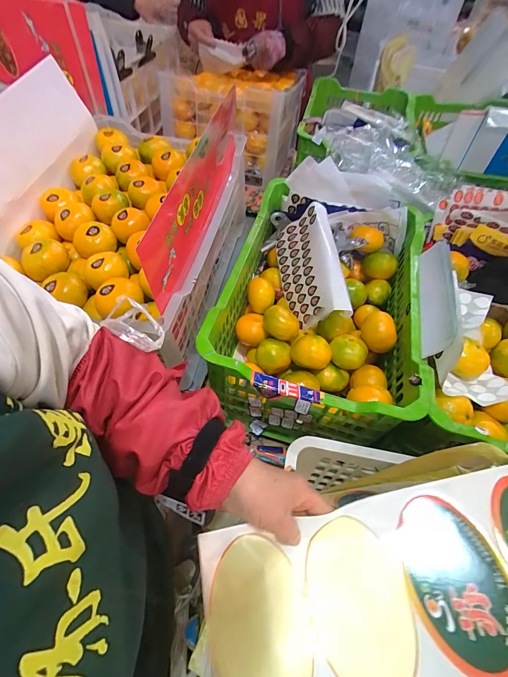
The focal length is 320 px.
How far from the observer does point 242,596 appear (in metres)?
0.302

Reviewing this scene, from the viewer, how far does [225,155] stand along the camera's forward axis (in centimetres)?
68.8

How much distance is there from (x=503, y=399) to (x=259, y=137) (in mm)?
859

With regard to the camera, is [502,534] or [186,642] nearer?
[502,534]

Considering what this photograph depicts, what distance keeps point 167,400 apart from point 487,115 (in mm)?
916

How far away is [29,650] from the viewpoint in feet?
0.486

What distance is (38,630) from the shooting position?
154 mm

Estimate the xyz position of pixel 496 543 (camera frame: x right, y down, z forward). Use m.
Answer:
(0.232, 0.196, 0.309)

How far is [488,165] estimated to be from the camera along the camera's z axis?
0.800 m

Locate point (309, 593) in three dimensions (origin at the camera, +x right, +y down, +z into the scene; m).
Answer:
(0.053, 0.243, 0.307)

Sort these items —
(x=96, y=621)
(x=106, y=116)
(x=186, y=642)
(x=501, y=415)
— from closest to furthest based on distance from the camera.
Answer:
(x=96, y=621), (x=501, y=415), (x=106, y=116), (x=186, y=642)

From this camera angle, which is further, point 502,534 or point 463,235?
point 463,235

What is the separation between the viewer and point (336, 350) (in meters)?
0.539

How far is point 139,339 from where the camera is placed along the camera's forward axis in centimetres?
32.6

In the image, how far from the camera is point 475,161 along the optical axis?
79.1cm

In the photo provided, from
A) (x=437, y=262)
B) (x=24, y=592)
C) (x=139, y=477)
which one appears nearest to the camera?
(x=24, y=592)

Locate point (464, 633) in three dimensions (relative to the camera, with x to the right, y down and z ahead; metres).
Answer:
(0.184, 0.258, 0.282)

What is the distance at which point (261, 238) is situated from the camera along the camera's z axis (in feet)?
2.247

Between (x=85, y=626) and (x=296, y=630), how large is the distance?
8.04 inches

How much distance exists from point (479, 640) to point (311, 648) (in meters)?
0.144

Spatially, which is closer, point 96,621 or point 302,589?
point 96,621

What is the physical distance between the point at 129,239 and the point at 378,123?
67.5 centimetres

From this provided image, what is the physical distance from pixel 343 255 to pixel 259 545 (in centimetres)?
49.7
